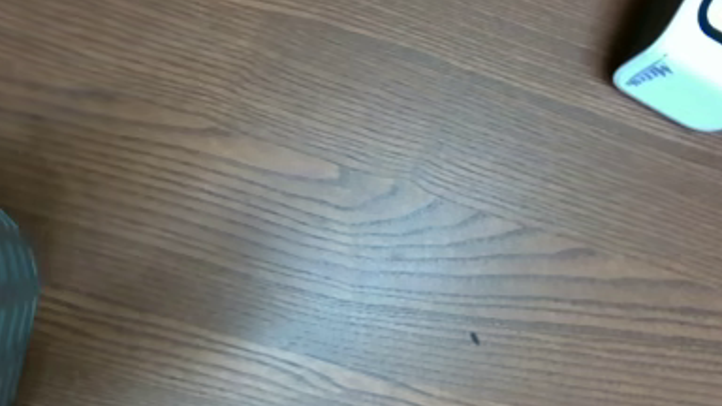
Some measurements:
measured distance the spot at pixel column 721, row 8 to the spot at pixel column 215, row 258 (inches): 13.4
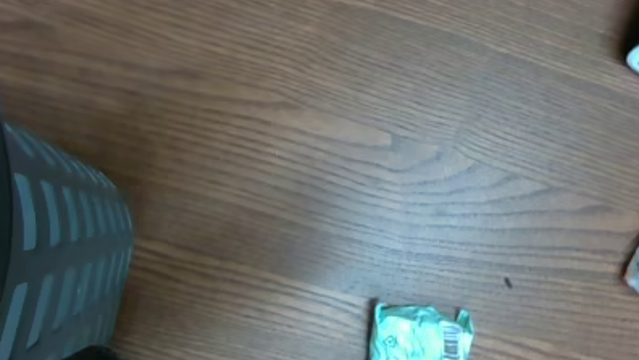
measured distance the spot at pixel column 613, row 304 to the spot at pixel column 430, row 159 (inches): 7.5
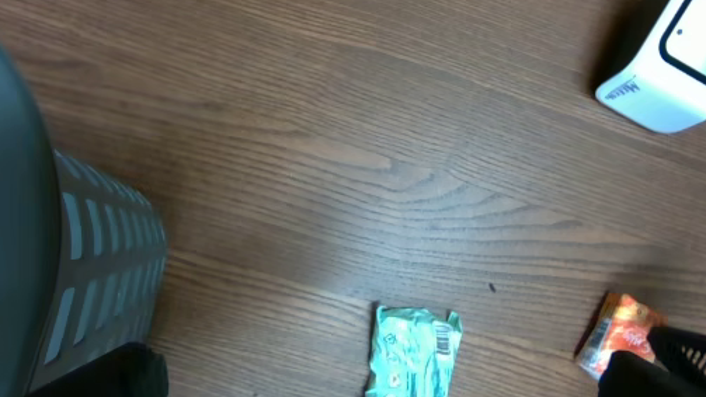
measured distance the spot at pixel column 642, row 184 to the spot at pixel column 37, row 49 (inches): 21.2
